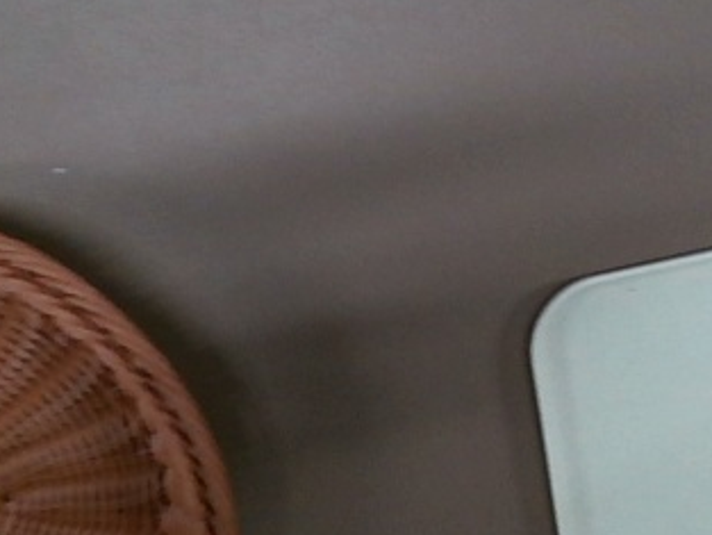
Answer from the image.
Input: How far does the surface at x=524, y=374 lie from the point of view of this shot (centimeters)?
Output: 41.2 centimeters.
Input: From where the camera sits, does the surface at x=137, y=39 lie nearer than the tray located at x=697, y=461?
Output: Yes.
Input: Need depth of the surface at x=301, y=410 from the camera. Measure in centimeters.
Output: 41.0 centimeters.
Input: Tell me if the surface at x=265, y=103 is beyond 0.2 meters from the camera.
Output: Yes.
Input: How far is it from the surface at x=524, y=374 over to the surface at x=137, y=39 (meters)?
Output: 0.226 meters.
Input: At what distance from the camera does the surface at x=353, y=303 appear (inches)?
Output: 15.7 inches.
